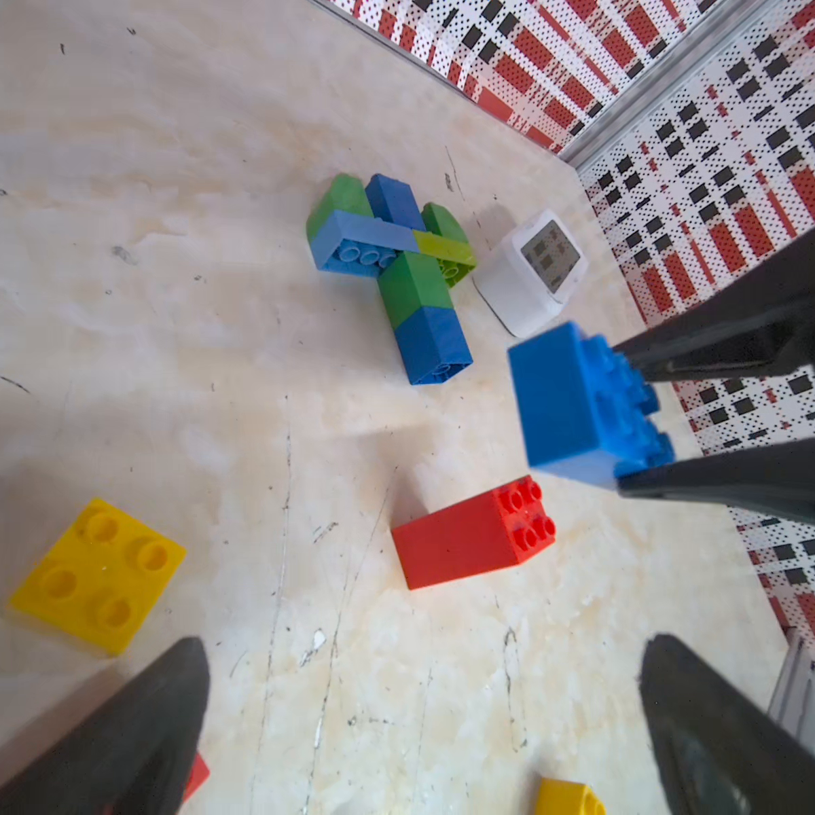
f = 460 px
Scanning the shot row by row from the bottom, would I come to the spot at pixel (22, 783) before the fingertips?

Yes

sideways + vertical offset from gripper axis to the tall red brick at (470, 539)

Right 0.021 metres, then down 0.060 metres

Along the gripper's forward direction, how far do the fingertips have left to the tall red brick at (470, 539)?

0.100 metres

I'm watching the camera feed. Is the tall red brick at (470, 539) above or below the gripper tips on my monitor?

Above

